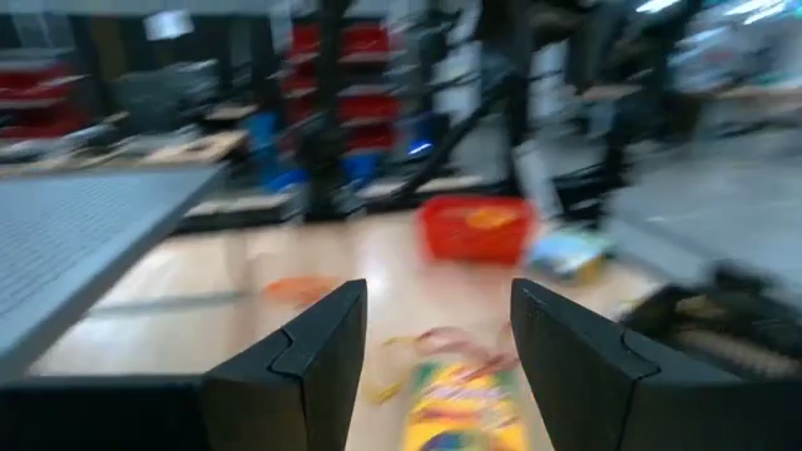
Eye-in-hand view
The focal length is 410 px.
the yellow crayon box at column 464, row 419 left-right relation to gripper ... right
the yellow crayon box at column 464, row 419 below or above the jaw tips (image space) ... below
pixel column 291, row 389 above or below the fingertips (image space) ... below
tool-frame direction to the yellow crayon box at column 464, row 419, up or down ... down
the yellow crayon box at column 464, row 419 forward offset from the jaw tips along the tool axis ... 10.9 centimetres
